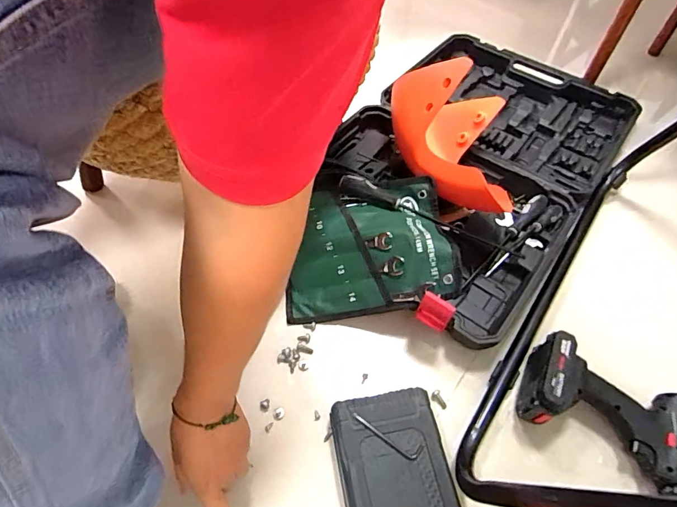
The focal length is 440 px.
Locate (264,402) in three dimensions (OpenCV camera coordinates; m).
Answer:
(-0.092, 0.185, 0.533)

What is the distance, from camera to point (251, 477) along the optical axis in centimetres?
48.5

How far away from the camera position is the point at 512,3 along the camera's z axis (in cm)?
151.7

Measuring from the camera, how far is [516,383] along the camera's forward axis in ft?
1.798

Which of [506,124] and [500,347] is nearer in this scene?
[500,347]

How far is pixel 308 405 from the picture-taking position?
1.762 feet

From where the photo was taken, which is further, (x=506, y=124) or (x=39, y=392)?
(x=506, y=124)

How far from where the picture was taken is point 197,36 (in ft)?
0.573

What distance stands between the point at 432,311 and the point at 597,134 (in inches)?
21.82

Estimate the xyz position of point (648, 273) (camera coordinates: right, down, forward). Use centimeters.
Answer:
(58.2, 3.9, 82.8)

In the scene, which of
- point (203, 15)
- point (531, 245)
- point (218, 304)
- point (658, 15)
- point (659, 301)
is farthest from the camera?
point (658, 15)

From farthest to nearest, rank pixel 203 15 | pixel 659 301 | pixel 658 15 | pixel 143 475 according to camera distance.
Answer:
1. pixel 658 15
2. pixel 659 301
3. pixel 143 475
4. pixel 203 15

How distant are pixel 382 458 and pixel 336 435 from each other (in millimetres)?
57

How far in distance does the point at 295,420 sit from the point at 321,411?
0.110 feet

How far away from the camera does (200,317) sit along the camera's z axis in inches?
12.05

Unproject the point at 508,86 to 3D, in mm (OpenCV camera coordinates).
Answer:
(348, -340, 921)

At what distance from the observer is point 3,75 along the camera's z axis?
0.167 meters

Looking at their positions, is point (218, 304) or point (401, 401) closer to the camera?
point (218, 304)

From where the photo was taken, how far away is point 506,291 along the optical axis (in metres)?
0.634

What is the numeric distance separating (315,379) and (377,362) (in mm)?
85

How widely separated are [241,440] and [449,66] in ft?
1.843

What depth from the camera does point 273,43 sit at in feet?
0.541

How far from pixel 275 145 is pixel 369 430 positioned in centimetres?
38.0
